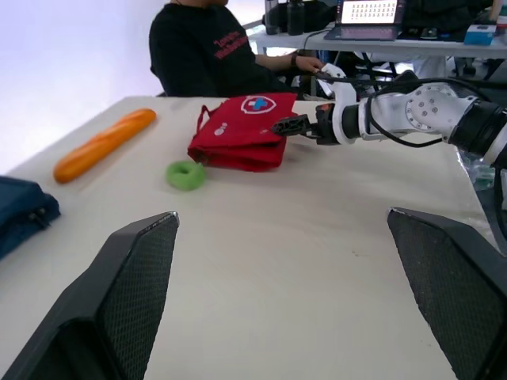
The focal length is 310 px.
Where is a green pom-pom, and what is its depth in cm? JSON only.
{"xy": [185, 176], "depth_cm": 47.6}
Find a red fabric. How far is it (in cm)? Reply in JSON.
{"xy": [236, 138], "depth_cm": 49.1}
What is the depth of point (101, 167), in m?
0.555
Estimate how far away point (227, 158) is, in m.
0.520
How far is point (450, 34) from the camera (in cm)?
121.4
